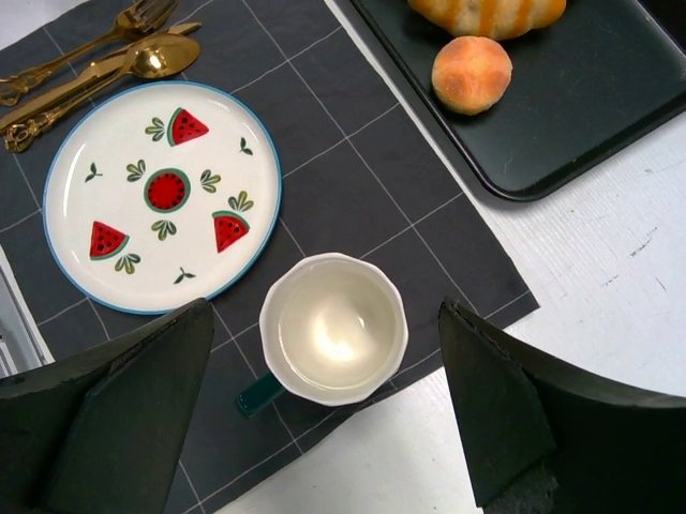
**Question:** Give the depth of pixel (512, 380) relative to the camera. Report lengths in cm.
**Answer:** 8.7 centimeters

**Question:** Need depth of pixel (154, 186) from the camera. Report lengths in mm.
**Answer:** 367 millimeters

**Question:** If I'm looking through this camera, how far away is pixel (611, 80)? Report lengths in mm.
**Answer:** 365 millimeters

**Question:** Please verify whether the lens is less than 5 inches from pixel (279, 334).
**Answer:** no

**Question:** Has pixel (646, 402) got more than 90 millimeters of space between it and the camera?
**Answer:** no

